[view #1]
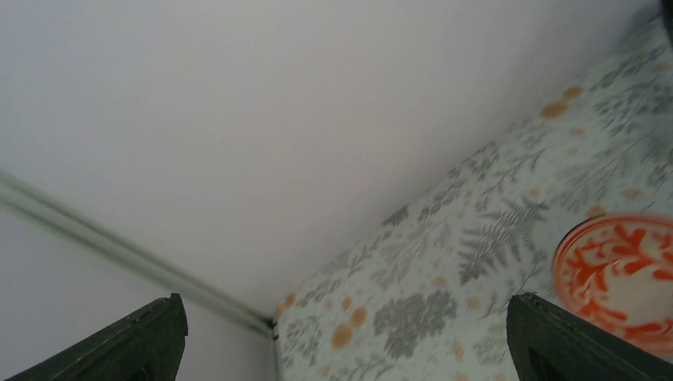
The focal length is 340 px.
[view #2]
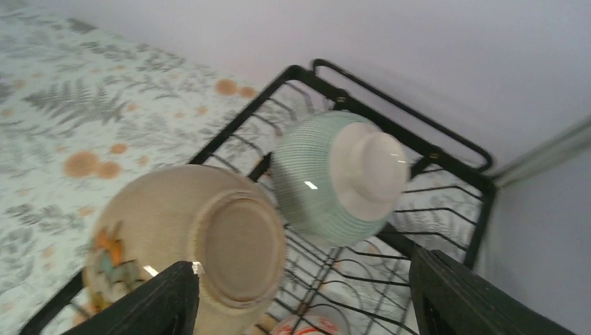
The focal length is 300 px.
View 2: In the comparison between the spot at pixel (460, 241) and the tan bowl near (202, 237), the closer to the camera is the tan bowl near (202, 237).
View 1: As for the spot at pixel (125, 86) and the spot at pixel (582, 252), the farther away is the spot at pixel (125, 86).
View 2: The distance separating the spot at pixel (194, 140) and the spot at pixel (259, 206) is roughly 367 millimetres.
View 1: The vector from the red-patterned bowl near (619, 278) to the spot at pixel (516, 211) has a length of 172 millimetres.
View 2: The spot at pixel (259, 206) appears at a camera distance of 166 millimetres.
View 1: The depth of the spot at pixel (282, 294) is 669 millimetres.
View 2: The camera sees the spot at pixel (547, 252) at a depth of 430 millimetres.
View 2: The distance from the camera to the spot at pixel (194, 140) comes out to 495 millimetres.
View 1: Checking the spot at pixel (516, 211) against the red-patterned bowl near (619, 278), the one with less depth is the red-patterned bowl near (619, 278).
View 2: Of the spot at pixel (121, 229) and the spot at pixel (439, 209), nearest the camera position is the spot at pixel (121, 229).
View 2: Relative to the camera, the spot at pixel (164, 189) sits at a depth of 150 millimetres.
